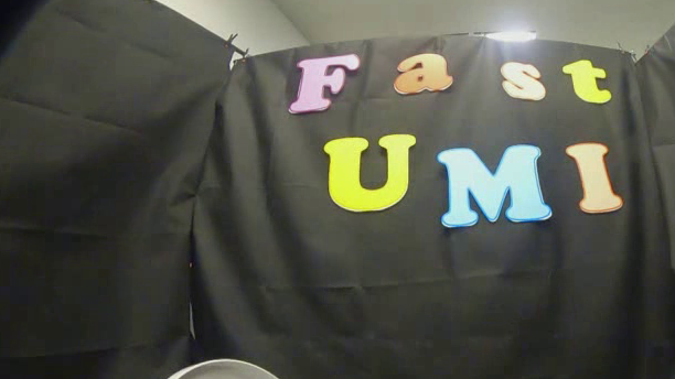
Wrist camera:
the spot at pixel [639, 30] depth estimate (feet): 6.5
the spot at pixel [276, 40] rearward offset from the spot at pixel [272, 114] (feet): 5.3
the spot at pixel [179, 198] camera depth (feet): 4.3
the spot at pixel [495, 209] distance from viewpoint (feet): 3.7
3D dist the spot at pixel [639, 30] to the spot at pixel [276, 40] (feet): 10.4
